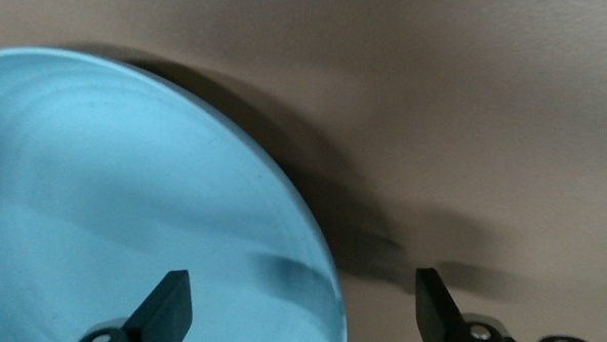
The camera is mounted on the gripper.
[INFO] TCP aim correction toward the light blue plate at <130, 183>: 7.4cm left; 3.7cm up
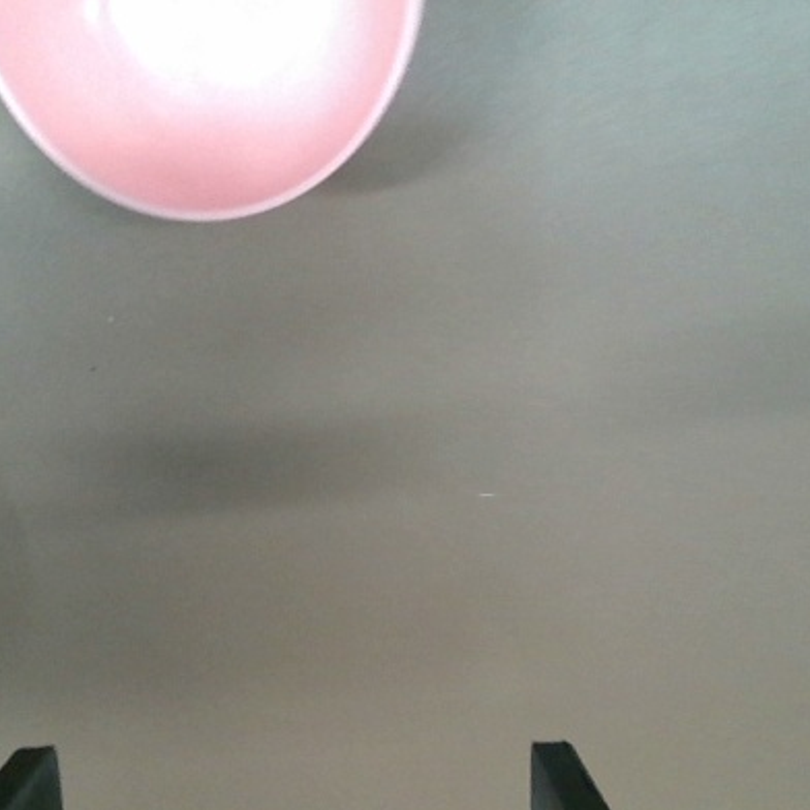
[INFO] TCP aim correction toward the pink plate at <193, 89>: 4.4cm left; 17.8cm up
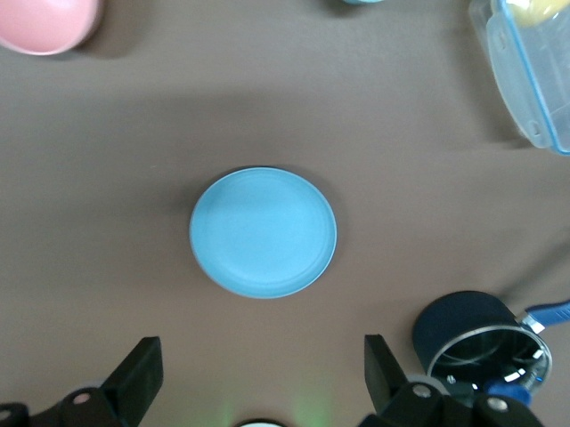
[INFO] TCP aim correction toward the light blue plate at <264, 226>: 1.9cm left; 0.6cm up
